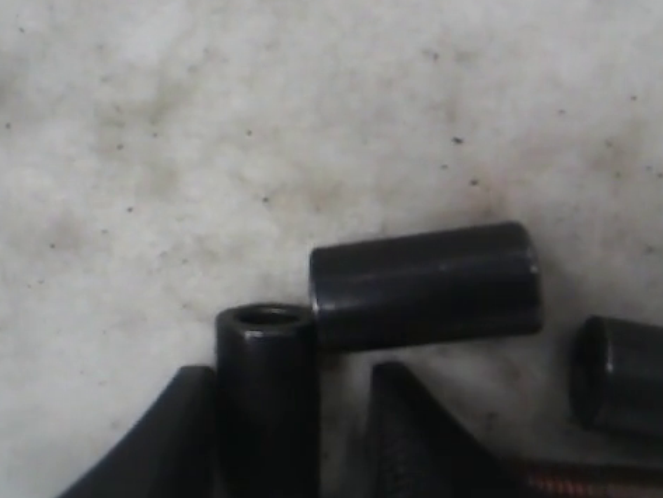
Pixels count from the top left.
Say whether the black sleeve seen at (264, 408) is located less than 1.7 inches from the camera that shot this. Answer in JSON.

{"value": false}

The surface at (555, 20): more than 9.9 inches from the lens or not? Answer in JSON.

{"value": false}

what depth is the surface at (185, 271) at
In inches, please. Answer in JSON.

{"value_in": 4.8}

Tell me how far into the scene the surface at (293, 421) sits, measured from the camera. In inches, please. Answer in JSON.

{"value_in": 4.4}

